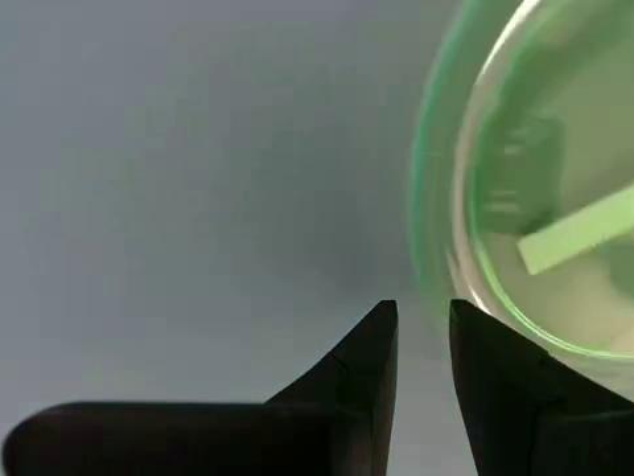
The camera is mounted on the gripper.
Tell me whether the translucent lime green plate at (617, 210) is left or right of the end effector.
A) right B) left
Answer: A
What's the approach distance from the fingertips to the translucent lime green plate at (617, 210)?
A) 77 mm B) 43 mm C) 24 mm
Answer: C
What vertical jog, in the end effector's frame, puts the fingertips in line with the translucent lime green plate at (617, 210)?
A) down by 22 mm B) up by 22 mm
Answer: B
